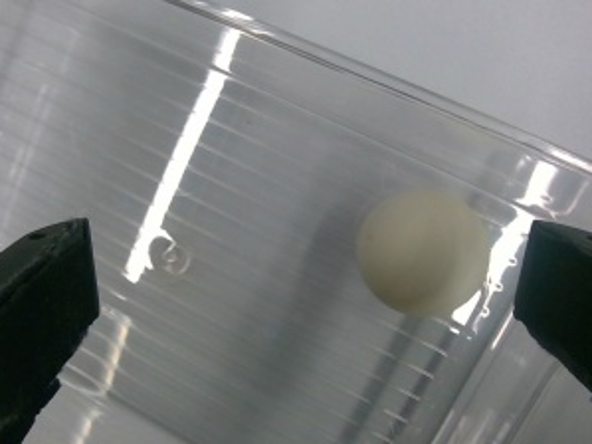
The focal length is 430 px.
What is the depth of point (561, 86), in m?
0.147
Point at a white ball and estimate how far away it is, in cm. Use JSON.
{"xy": [426, 219], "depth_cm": 14.1}
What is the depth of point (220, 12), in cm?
16.6
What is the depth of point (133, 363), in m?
0.186
